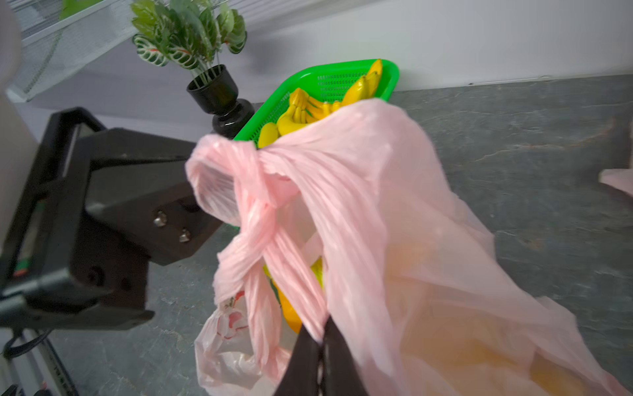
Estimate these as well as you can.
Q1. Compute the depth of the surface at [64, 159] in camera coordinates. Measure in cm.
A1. 9.7 centimeters

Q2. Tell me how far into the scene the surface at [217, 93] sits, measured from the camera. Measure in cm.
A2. 44.0 centimeters

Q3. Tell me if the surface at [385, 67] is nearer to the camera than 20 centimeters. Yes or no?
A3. no

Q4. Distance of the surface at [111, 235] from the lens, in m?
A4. 0.093 meters

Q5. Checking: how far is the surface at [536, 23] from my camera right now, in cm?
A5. 35.3 centimeters

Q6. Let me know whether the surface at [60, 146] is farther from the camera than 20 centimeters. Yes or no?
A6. no

